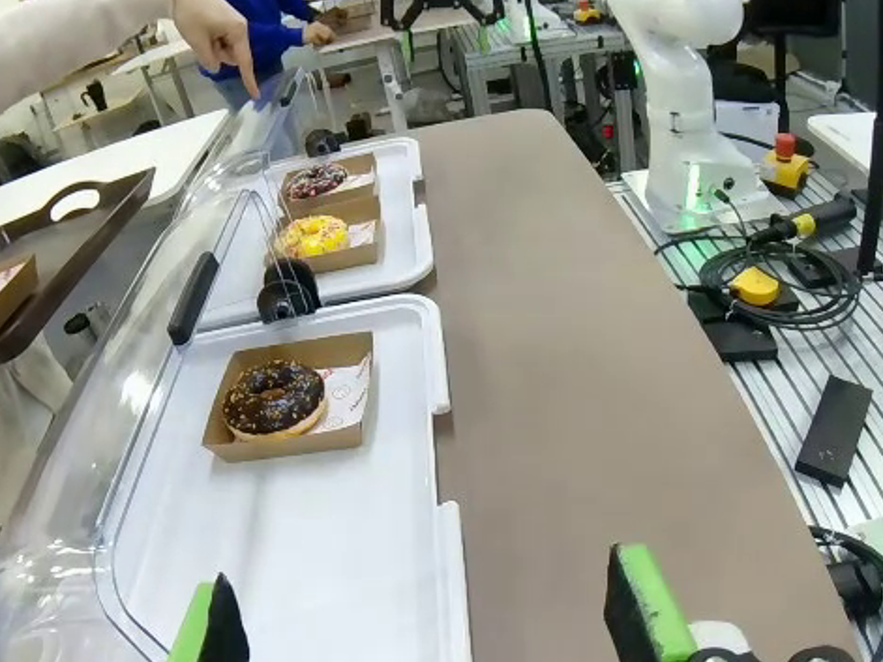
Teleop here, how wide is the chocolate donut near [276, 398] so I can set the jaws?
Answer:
About 3.5 inches, judging by the image.
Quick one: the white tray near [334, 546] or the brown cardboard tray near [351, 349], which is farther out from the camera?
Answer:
I'd go with the brown cardboard tray.
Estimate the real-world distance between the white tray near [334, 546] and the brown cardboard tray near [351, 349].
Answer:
roughly 8.4 inches
